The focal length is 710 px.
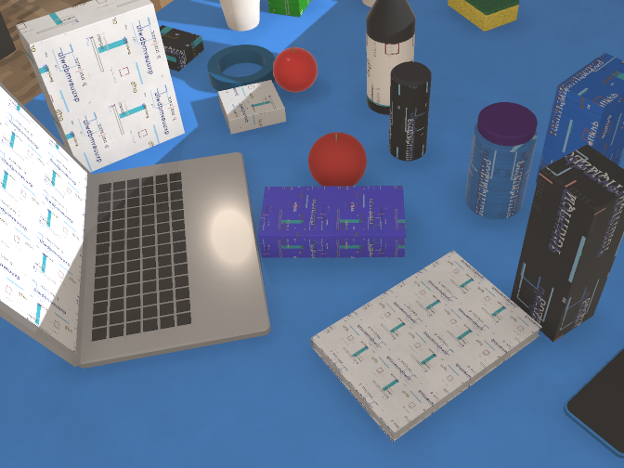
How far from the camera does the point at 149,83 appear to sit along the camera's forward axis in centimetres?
98.7

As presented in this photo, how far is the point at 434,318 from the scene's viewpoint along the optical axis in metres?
0.790

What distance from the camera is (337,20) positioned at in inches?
49.93

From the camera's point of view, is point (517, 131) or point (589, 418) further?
point (517, 131)

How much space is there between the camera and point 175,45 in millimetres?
1189

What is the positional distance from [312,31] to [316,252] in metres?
0.530

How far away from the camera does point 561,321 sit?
75.3cm

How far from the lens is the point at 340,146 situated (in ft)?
3.021

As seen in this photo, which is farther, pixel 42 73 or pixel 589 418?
pixel 42 73

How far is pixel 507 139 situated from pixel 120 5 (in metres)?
0.516

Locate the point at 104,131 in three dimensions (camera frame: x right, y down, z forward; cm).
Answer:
(-28.6, -14.2, 99.4)

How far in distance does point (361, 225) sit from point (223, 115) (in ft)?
1.148

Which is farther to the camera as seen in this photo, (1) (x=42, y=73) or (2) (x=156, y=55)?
(2) (x=156, y=55)

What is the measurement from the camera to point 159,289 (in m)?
0.851

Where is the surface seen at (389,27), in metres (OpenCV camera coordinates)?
(0.106, -0.282, 0.969)

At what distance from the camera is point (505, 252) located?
34.38 inches

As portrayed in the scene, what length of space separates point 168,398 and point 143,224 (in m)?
0.258
